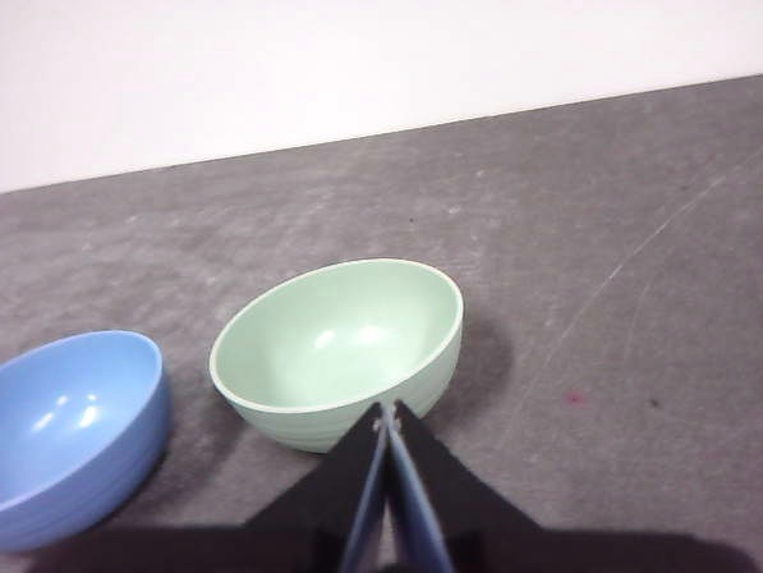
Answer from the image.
tool tip to the blue bowl near (x=59, y=429), in tool frame
Left 200 millimetres; down 125 millimetres; forward 186 millimetres.

